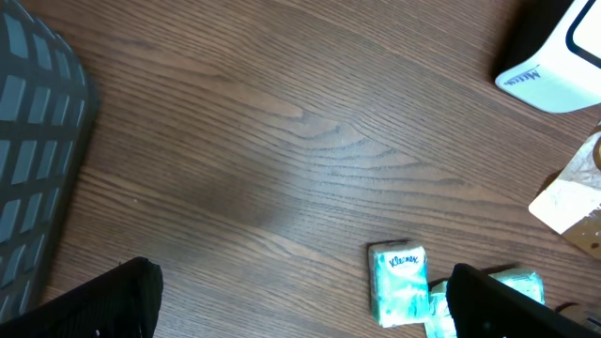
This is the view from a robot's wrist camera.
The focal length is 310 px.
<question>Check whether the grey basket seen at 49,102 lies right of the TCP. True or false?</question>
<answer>False.</answer>
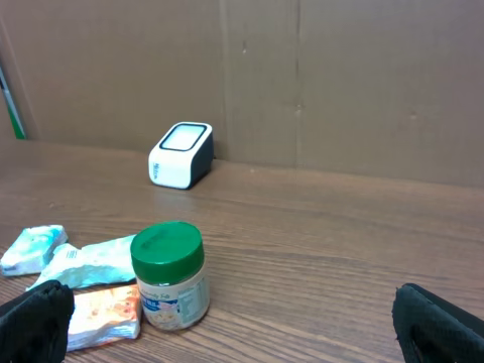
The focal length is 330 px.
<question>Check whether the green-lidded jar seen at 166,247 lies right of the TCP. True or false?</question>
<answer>False.</answer>
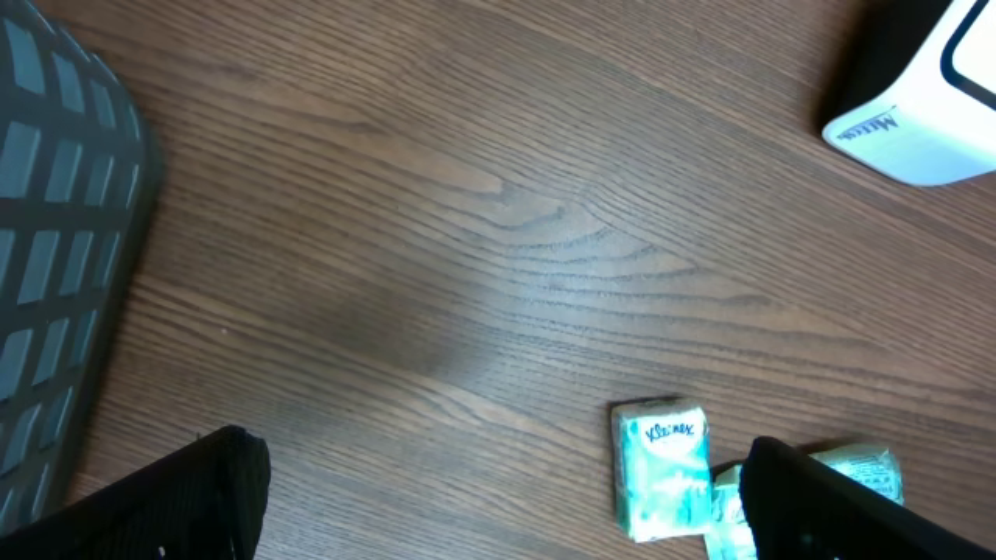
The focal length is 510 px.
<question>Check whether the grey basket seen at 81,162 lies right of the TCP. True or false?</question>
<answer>False.</answer>
